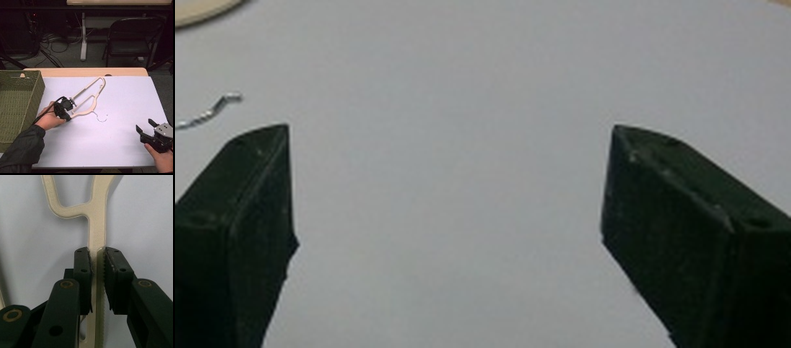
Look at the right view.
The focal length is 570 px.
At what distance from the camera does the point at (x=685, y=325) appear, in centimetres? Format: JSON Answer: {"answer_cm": 8.6}
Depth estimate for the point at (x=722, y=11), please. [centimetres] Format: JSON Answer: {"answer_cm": 38.3}
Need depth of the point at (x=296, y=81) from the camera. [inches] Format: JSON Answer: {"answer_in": 10.4}
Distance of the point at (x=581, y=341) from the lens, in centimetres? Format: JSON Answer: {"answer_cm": 19.0}
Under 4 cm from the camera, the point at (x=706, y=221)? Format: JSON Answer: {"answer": false}
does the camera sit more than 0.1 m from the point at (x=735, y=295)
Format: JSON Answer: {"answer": false}
